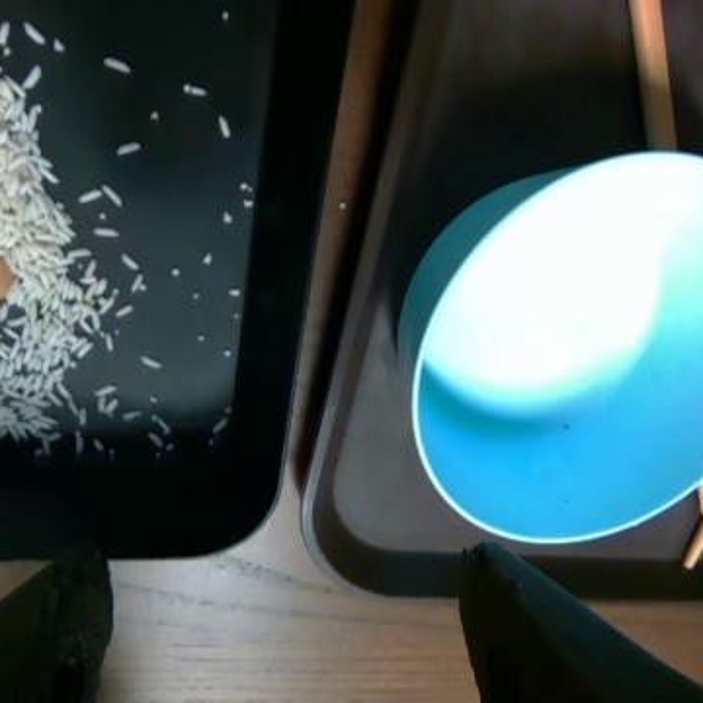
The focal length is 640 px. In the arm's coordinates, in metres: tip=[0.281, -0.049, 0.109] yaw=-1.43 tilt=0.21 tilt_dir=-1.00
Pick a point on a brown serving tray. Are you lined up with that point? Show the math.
Brown serving tray: pixel (516, 108)
Going straight down, the gripper lands at: (205, 326)
Offset right in the image ≈ 0.096 m
Offset up in the image ≈ 0.067 m
Image right, in the arm's axes = (cos(yaw), sin(yaw)) = (cos(-1.43), sin(-1.43)) = (0.140, -0.990)
Image up, in the arm's axes = (-sin(yaw), cos(yaw)) = (0.990, 0.140)
Move = offset right * image right + offset up * image up = 0.096 * (0.140, -0.990) + 0.067 * (0.990, 0.140) = (0.080, -0.086) m
New position = tip + move = (0.281, -0.049) + (0.080, -0.086) = (0.361, -0.135) m
Length of the move = sqrt(0.080^2 + (-0.086)^2) = 0.117 m
Lined up (within 0.02 m)? 0.117 >= 0.02, so no
